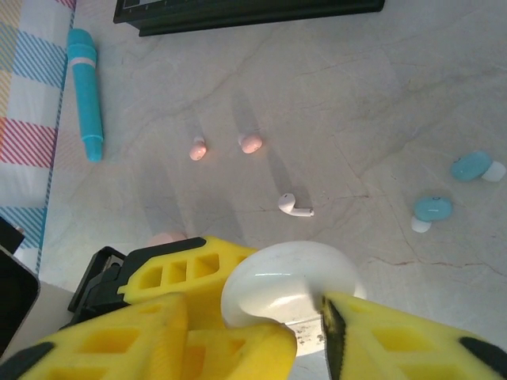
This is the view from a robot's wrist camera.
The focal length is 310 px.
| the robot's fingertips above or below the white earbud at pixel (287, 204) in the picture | below |
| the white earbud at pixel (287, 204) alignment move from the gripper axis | right 0.031 m / down 0.059 m |
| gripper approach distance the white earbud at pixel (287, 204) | 0.172 m |
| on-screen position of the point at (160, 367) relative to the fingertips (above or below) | below |
